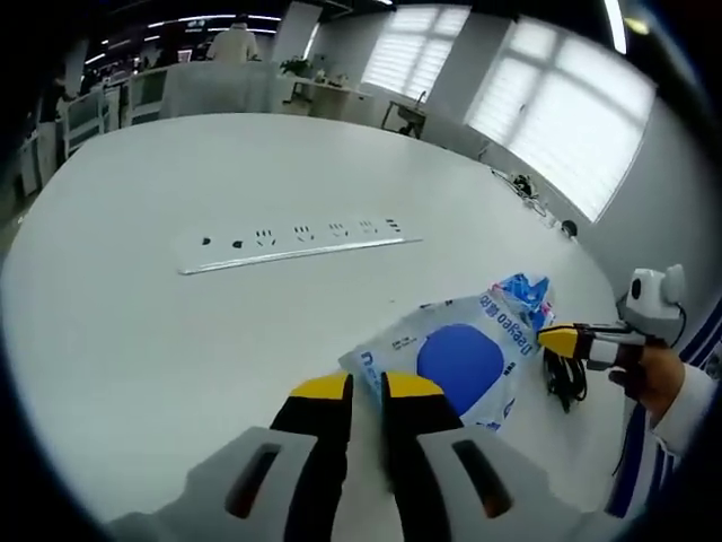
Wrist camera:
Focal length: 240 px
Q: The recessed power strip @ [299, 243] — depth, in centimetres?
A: 23.5
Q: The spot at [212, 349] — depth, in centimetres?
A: 13.4
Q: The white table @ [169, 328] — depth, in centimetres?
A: 12.7
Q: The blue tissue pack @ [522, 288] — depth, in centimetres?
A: 32.0
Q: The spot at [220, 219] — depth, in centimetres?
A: 21.8
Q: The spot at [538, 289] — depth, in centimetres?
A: 30.7
